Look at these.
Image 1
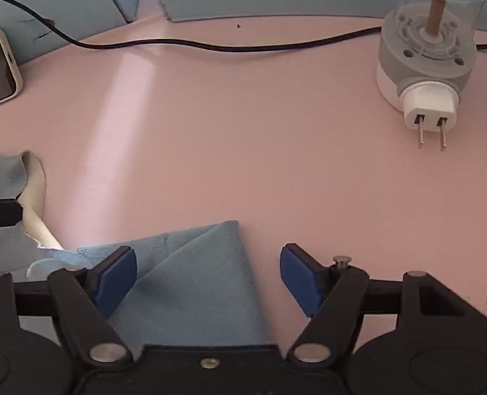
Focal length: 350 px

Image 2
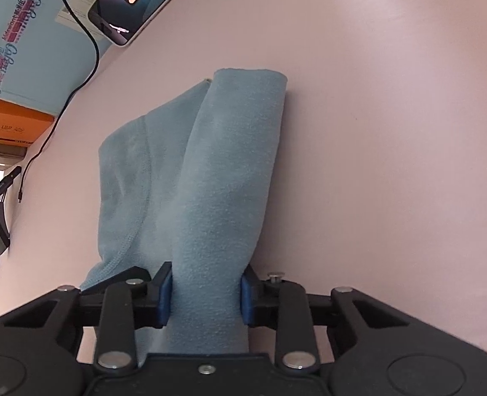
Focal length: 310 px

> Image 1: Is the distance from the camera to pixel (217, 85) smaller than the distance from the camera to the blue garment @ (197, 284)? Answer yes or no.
no
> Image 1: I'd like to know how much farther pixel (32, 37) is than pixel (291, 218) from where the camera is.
77 mm, approximately.
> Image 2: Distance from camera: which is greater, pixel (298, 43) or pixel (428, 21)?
Pixel (298, 43), it's more distant.
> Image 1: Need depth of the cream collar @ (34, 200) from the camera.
Somewhere near 209 mm.
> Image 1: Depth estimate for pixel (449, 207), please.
It's about 159 mm away.
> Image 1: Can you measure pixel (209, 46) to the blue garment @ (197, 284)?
~162 mm
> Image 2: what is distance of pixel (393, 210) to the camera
That's 126 mm.
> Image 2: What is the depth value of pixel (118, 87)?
Estimated at 325 mm.
